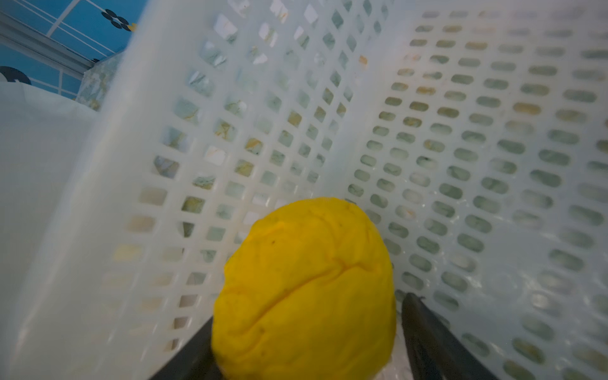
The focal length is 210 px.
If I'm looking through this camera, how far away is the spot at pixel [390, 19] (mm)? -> 141 millimetres
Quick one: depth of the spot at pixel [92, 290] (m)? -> 0.07 metres
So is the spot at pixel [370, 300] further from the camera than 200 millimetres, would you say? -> no
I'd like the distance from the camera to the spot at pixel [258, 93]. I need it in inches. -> 3 inches
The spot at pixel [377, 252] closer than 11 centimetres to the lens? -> yes
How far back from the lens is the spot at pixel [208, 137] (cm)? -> 8 centimetres
